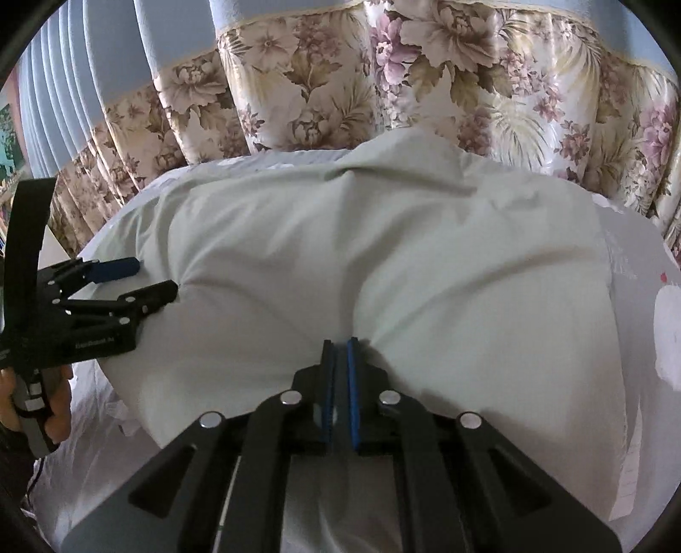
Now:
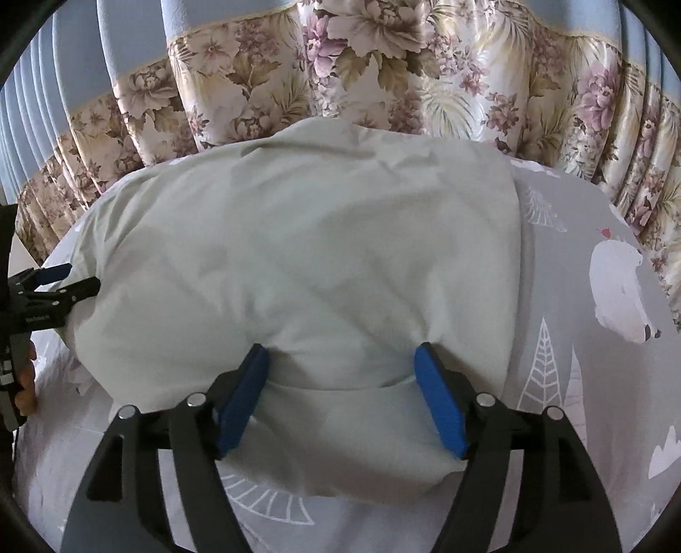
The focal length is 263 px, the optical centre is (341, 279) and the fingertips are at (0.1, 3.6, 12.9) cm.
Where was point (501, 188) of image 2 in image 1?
[596, 236]
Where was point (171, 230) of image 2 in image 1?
[249, 247]
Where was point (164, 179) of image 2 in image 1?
[228, 188]
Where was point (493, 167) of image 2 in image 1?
[587, 212]
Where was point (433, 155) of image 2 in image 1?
[537, 195]
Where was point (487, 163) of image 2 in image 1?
[581, 207]
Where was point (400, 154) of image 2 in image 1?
[505, 190]
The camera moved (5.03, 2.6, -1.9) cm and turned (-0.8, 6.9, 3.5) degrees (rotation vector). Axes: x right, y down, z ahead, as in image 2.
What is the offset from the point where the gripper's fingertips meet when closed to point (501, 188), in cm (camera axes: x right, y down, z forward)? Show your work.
Same point in image 1: (596, 236)
Lens distortion: too large to triangulate
Depth by eye: about 16.2 cm
Right of the camera: about 12.0 cm
Down from the camera: about -6.9 cm
Offset = (right, down, depth) - fingertips = (12.0, -6.9, 16.2) - (0.1, 3.6, 12.9) = (11.9, -10.5, 3.3) cm
Is that point where the fingertips would close? no
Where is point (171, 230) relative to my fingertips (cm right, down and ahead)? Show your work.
Same point in image 1: (249, 247)
Lens distortion: too large to triangulate
Depth by eye: about 14.3 cm
Right of the camera: about -11.0 cm
Down from the camera: about -3.2 cm
Offset = (right, down, depth) - fingertips = (-11.0, -3.2, 14.3) - (0.1, 3.6, 12.9) = (-11.1, -6.8, 1.4) cm
Is that point where the fingertips would close? no
